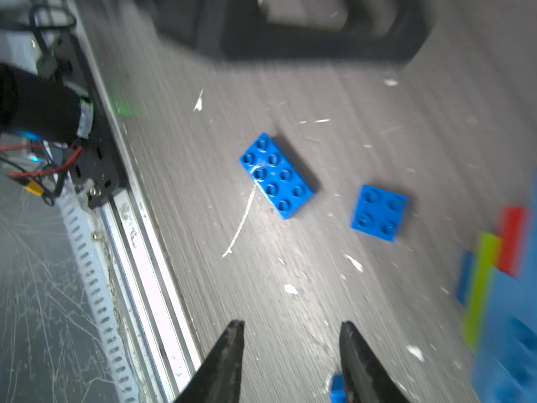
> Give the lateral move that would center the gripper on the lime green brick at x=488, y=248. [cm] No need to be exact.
right 11cm
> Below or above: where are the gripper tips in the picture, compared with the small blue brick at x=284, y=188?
below
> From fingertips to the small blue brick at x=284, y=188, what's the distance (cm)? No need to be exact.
11cm
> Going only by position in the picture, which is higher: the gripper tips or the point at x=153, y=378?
the gripper tips
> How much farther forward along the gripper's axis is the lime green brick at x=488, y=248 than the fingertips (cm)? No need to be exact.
5cm
